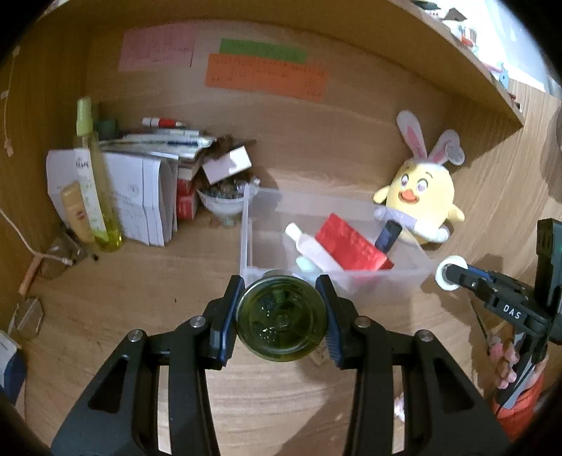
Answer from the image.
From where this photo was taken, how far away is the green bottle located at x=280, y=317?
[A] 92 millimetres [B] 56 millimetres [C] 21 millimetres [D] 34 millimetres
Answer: A
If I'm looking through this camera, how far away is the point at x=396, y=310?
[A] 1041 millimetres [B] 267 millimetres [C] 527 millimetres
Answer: B
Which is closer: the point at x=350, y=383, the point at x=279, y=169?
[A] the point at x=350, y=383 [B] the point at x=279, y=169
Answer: A
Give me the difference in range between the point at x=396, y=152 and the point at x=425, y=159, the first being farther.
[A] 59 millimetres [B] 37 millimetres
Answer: A
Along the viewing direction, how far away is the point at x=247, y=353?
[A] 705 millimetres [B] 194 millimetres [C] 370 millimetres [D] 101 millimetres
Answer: B
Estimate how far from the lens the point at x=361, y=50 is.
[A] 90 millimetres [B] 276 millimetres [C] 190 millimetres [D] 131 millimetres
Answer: B
